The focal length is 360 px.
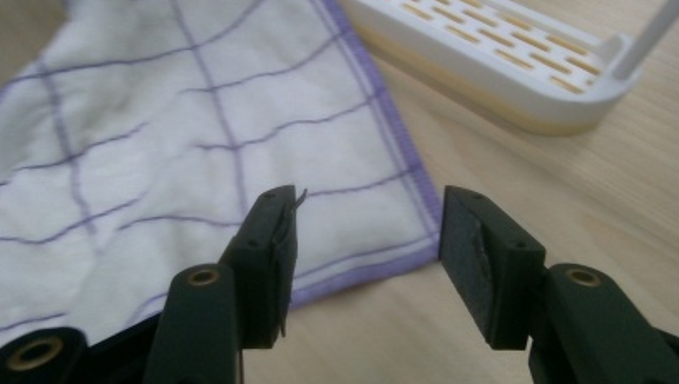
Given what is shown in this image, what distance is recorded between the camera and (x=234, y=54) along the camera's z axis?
0.736ft

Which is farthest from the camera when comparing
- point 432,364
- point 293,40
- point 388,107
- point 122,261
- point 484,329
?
point 293,40

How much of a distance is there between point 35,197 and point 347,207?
0.525ft

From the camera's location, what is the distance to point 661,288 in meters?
0.148

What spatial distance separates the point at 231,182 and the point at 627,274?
0.591 feet

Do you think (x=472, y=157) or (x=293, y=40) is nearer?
(x=472, y=157)

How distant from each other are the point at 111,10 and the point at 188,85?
0.338ft

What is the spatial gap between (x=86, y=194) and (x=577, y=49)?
0.269 meters

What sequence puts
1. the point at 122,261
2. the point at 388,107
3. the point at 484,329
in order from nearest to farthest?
1. the point at 484,329
2. the point at 122,261
3. the point at 388,107

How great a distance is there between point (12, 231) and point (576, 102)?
27.2cm

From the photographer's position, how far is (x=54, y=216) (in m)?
0.178

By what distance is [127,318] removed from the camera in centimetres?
14.4

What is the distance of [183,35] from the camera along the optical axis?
0.235 m

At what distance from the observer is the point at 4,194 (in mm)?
186

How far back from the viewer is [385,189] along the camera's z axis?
175 millimetres

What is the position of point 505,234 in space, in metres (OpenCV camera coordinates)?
(0.034, 0.009, 0.075)

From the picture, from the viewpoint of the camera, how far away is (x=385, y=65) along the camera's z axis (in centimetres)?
21.3

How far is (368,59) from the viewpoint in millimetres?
215

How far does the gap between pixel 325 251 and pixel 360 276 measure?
19 mm

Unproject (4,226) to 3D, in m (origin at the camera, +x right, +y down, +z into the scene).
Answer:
(-0.166, 0.017, 0.177)

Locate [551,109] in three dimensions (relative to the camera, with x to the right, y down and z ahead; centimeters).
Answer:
(9.8, -3.8, 16.8)

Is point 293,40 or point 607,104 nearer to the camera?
point 607,104
